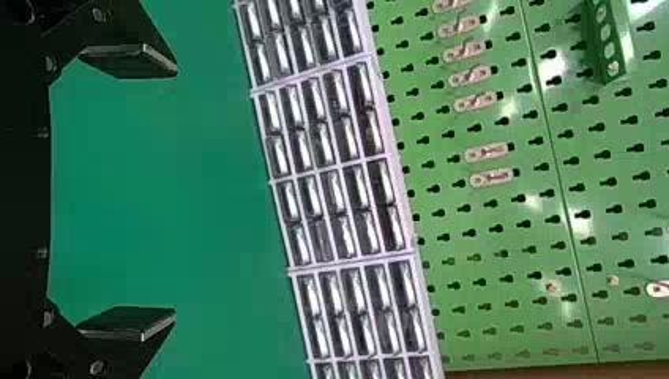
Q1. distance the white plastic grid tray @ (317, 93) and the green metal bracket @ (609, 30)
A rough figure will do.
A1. 0.49 m.

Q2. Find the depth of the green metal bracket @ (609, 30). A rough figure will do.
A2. 0.55 m.

